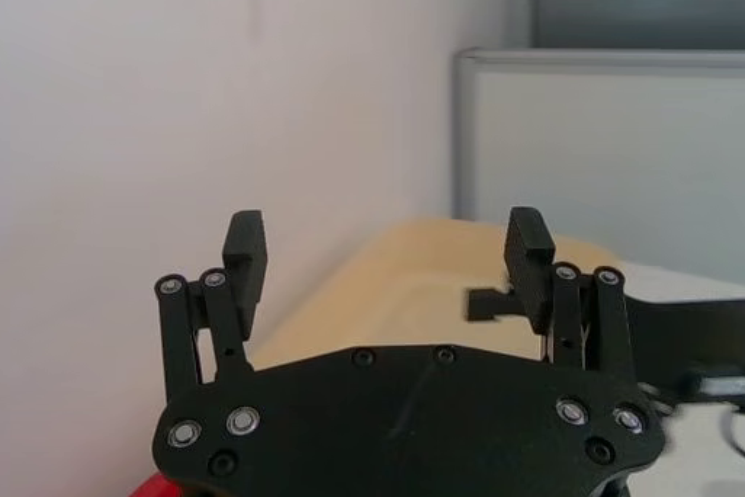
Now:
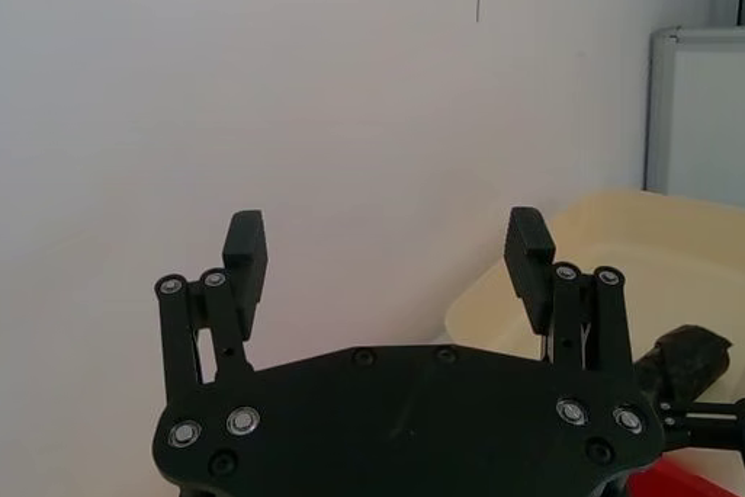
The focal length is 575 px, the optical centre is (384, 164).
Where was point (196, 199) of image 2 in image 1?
out of view
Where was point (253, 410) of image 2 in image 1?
on the gripper
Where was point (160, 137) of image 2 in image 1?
out of view
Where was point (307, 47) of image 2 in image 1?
out of view
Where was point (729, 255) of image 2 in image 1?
hidden
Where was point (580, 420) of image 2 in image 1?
on the gripper
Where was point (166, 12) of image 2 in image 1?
out of view
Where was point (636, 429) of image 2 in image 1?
on the gripper
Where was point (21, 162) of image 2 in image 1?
out of view
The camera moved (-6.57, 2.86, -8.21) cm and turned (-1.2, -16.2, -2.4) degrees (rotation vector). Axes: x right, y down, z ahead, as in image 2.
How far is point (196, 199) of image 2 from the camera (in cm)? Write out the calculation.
Match in image 1: out of view, so can't triangulate
Estimated depth ≈ 37.9 cm
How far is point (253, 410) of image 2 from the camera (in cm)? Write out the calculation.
Match in image 1: it moves with the camera, so can't triangulate
Estimated depth ≈ 11.3 cm
